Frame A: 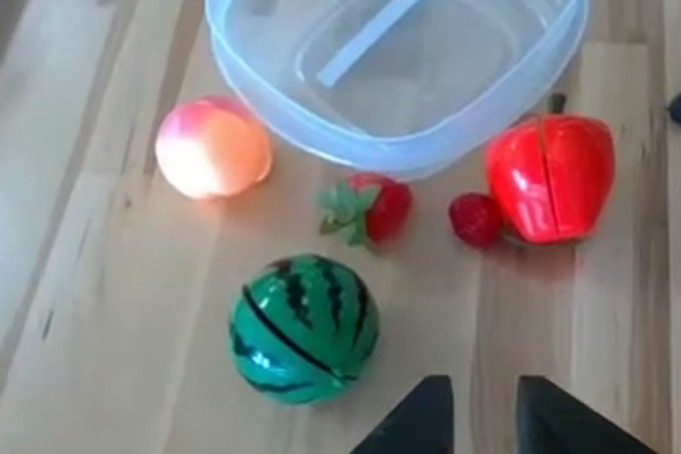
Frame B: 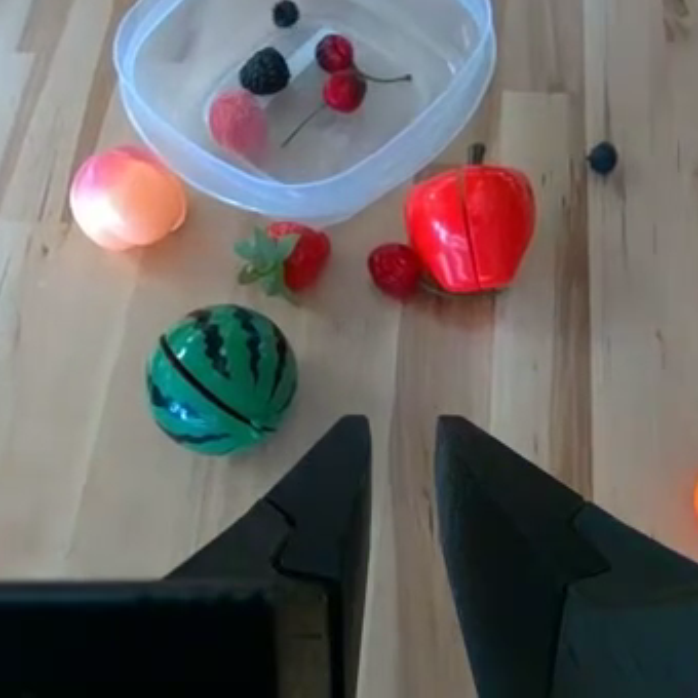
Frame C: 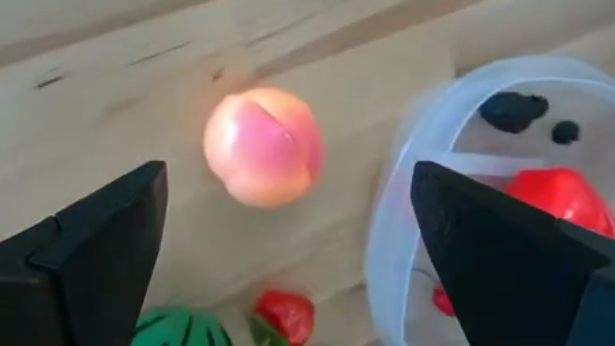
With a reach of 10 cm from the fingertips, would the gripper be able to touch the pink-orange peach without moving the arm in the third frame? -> yes
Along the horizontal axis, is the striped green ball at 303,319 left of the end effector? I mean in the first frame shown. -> yes
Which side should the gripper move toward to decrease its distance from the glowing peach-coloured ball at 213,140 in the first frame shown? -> left
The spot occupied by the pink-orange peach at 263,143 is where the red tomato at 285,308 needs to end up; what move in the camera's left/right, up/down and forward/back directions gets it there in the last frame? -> left: 1.1 cm, up: 8.7 cm, back: 4.4 cm
